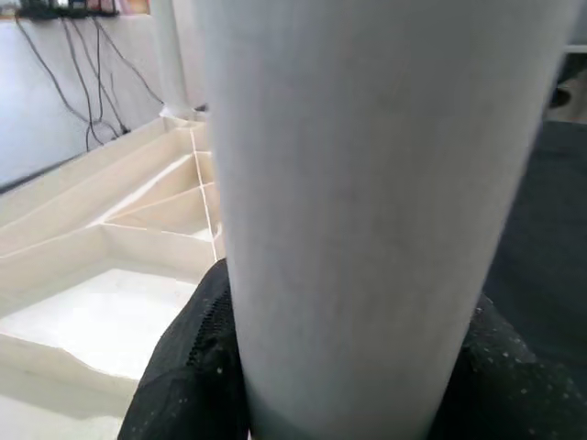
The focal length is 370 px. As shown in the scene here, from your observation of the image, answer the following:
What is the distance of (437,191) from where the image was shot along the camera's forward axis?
0.153 feet

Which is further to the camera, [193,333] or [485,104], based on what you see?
[193,333]

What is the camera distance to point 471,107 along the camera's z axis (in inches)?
1.66

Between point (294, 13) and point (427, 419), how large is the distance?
0.06 m

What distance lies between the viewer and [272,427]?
6.1 centimetres

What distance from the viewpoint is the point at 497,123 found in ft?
0.14

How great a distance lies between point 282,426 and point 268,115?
0.161 feet

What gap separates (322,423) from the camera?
5.6 centimetres

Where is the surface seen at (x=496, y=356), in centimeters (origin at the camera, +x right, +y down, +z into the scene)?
(3.2, 2.2, 5.7)

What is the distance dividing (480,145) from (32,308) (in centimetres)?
26.4

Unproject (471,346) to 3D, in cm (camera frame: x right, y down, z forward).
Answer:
(2.9, 2.1, 5.8)

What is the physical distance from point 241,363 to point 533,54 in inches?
2.34

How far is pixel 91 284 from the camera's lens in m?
0.24

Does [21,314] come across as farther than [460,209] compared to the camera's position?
Yes

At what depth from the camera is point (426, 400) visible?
5.7cm

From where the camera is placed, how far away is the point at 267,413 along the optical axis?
61 mm

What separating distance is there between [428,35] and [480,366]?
48 millimetres

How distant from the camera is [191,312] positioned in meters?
0.07

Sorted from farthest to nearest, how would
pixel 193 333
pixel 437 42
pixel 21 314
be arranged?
pixel 21 314, pixel 193 333, pixel 437 42

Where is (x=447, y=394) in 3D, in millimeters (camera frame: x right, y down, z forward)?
(26, 30, 60)

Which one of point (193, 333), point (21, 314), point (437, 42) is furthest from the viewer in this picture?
point (21, 314)
